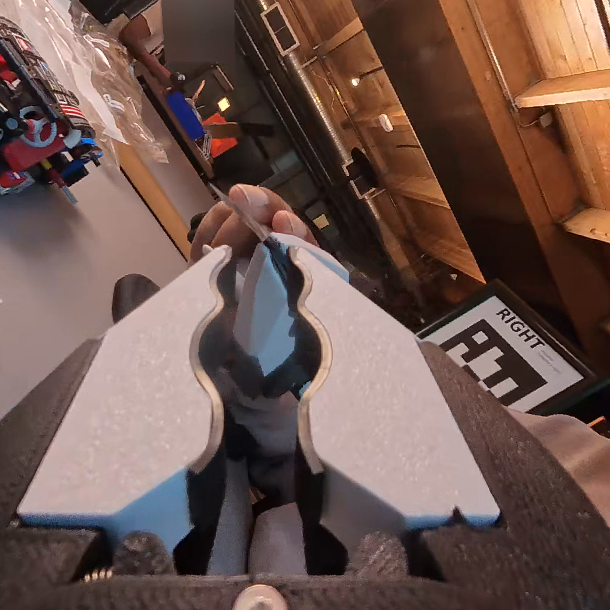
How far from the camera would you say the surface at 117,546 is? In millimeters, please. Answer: 61 millimeters
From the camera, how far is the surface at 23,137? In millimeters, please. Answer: 266 millimeters
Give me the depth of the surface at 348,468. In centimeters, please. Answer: 7.1 centimeters
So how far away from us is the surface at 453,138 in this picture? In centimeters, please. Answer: 440.7 centimeters
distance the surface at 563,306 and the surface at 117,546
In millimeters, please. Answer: 5404 millimeters
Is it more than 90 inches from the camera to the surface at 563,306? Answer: Yes
